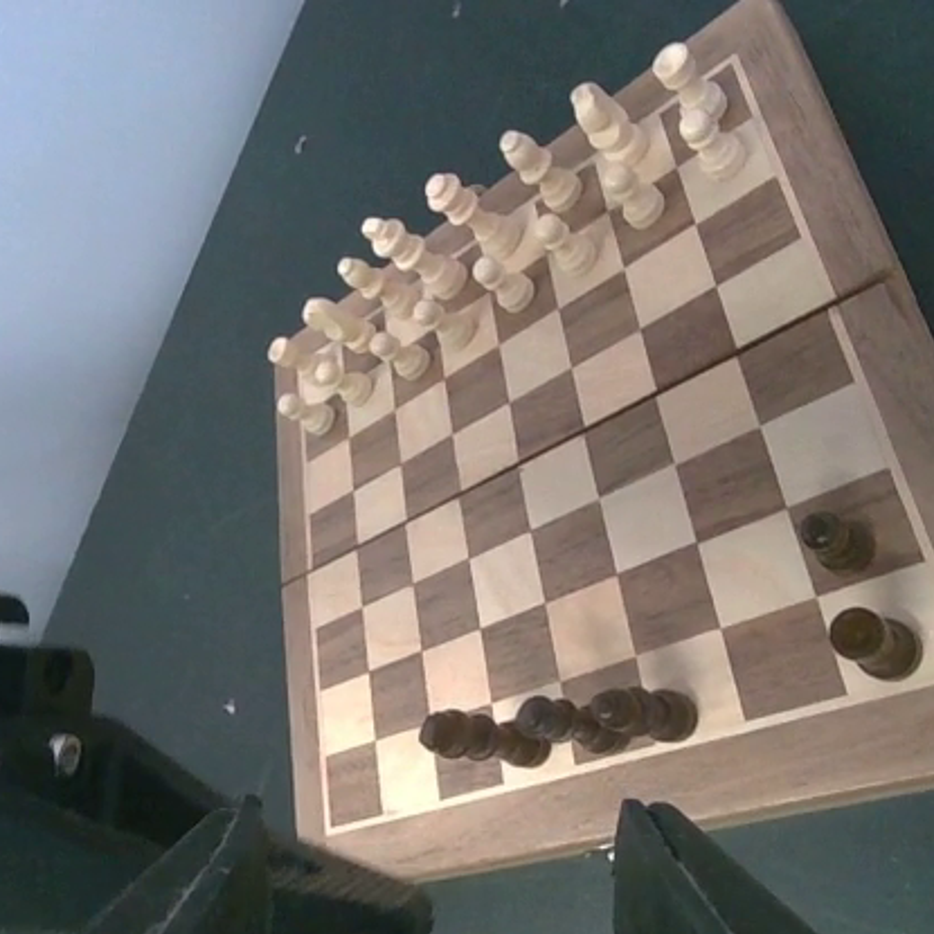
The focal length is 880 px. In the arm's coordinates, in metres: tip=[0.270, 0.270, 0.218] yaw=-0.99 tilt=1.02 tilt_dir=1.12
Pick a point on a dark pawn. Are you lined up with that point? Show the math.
Dark pawn: at (867, 640)
Spot straight below the gripper: (930, 868)
Error right in the image ~ 0.007 m, ignoring height (the point only appears left of the landing spot because of the viewpoint)
Error up in the image ~ 0.053 m
Image right, in the arm's axes = (cos(yaw), sin(yaw)) = (cos(-0.99), sin(-0.99)) = (0.549, -0.836)
Image up, in the arm's axes = (-sin(yaw), cos(yaw)) = (0.836, 0.549)
Move = error right * image right + error up * image up = 0.007 * (0.549, -0.836) + 0.053 * (0.836, 0.549) = (0.048, 0.023) m
New position = tip + move = (0.270, 0.270) + (0.048, 0.023) = (0.318, 0.293) m
Length of the move = sqrt(0.048**2 + 0.023**2) = 0.053 m
Lined up (within 0.02 m)? 0.053 >= 0.02, so no
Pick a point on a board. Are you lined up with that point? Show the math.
Board: at (563, 512)
Spot straight below the gripper: (930, 868)
Error right in the image ~ -0.095 m
Error up in the image ~ 0.126 m
Image right, in the arm's axes = (cos(yaw), sin(yaw)) = (cos(-0.99), sin(-0.99)) = (0.549, -0.836)
Image up, in the arm's axes = (-sin(yaw), cos(yaw)) = (0.836, 0.549)
Move = error right * image right + error up * image up = -0.095 * (0.549, -0.836) + 0.126 * (0.836, 0.549) = (0.053, 0.149) m
New position = tip + move = (0.270, 0.270) + (0.053, 0.149) = (0.323, 0.419) m
Length of the move = sqrt(0.053**2 + 0.149**2) = 0.158 m
Lined up (within 0.02 m)? 0.158 >= 0.02, so no
